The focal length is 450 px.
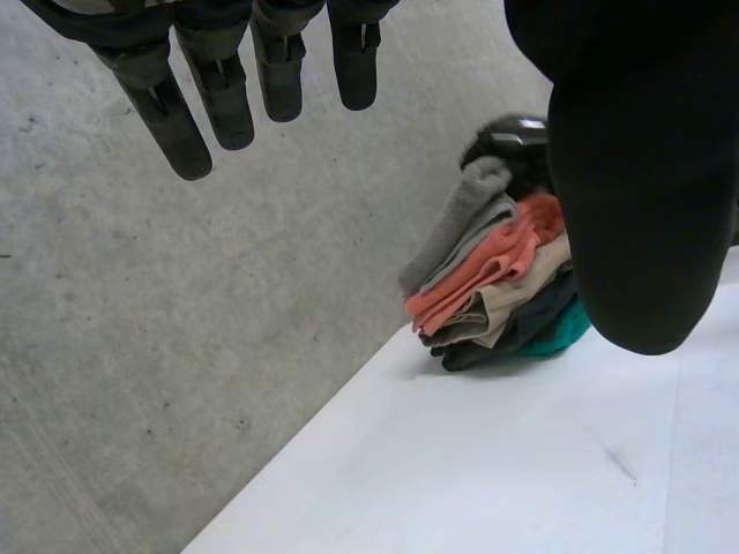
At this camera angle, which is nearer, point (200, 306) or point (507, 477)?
point (507, 477)

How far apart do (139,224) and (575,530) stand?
0.634m

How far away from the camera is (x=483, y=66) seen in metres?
1.642

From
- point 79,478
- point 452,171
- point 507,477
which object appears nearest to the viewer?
point 507,477

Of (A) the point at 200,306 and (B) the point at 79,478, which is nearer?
(B) the point at 79,478

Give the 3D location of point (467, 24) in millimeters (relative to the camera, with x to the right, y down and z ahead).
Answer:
(347, -924, 1621)

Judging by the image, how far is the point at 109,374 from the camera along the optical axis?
22.65 inches

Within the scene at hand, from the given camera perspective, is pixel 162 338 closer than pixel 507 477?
No

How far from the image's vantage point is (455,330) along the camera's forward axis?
0.619 meters

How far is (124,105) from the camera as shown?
0.667 metres

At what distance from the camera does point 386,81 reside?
116.3cm

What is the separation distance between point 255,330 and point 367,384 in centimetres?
21.6

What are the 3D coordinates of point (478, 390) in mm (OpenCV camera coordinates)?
(140, 142, 587)

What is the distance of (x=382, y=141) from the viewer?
110.6cm

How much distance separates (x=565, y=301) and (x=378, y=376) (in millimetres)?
364

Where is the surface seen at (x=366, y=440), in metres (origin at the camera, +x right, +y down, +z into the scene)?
(-0.005, 0.216, 0.614)

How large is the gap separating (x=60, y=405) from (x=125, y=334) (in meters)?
0.110

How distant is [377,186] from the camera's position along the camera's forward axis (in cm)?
105.0

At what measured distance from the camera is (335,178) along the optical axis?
37.68 inches

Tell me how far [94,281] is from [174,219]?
14.9cm

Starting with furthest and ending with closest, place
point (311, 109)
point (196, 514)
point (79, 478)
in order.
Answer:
point (311, 109), point (196, 514), point (79, 478)

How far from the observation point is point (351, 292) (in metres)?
0.917

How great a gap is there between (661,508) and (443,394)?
320mm
